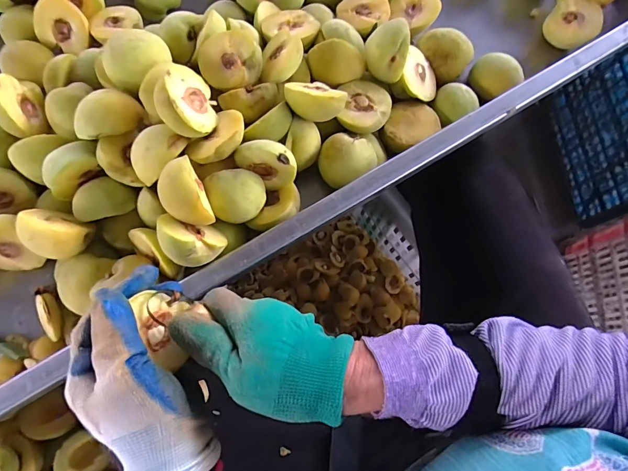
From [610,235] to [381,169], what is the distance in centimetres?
53.8

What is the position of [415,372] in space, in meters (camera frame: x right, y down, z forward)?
(0.062, 0.084, 0.230)

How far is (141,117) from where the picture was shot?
343mm

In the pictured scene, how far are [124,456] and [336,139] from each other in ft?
0.967

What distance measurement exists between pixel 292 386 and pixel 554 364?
16.9cm

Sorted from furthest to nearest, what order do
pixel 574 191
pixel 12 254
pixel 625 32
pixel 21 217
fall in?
1. pixel 574 191
2. pixel 625 32
3. pixel 12 254
4. pixel 21 217

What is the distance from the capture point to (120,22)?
0.422 meters

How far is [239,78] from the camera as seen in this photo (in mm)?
349

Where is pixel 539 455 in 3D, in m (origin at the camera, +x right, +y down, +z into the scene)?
(0.127, 0.124, 0.212)

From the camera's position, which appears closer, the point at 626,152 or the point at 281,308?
the point at 281,308

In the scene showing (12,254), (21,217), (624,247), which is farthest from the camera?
(624,247)

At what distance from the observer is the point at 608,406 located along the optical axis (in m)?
0.231

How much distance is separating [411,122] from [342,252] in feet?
1.034

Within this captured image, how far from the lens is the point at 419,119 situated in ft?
1.328

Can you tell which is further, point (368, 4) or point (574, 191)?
point (574, 191)

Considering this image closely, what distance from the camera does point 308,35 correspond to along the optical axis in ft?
1.305

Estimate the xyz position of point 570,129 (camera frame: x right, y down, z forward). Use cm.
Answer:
(51.9, -21.5, 75.7)

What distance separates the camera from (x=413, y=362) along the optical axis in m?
0.234

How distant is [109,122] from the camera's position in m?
0.324

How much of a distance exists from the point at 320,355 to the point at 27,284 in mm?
314

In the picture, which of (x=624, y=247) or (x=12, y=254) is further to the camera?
(x=624, y=247)

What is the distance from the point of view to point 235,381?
224mm

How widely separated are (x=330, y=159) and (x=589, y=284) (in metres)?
0.612
